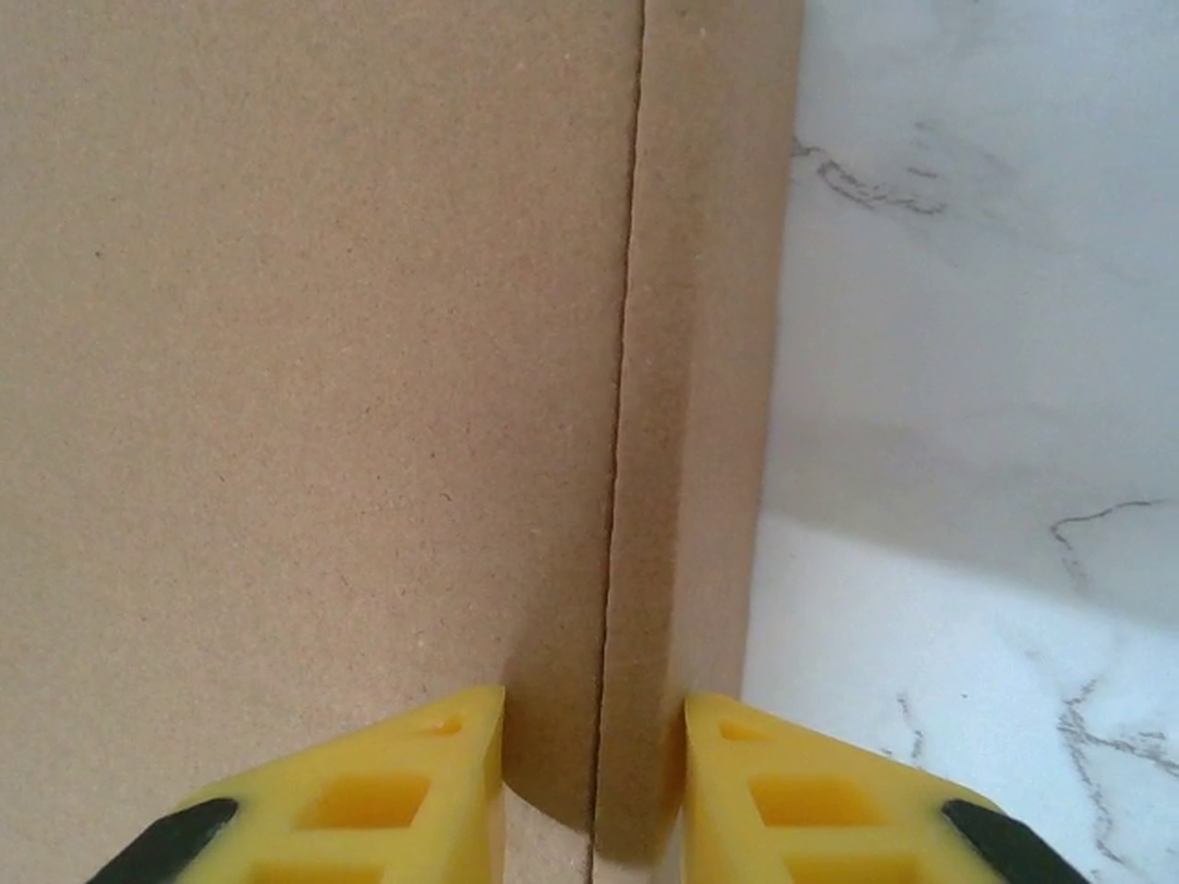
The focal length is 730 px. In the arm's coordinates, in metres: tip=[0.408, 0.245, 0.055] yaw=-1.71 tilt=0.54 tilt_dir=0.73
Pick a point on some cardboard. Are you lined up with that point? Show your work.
Cardboard: at (345, 266)
Going straight down, the gripper lands at: (593, 727)
Gap right in the image ≈ -0.031 m
Gap up in the image ≈ 0.058 m
Image right, in the arm's axes = (cos(yaw), sin(yaw)) = (cos(-1.71), sin(-1.71)) = (-0.139, -0.990)
Image up, in the arm's axes = (-sin(yaw), cos(yaw)) = (0.990, -0.139)
Move = gap right × image right + gap up × image up = -0.031 × (-0.139, -0.990) + 0.058 × (0.990, -0.139) = (0.062, 0.023) m
New position = tip + move = (0.408, 0.245) + (0.062, 0.023) = (0.470, 0.268) m
Length of the move = √(0.062² + 0.023²) = 0.066 m
Lined up (within 0.02 m)? 0.066 ≥ 0.02, so no
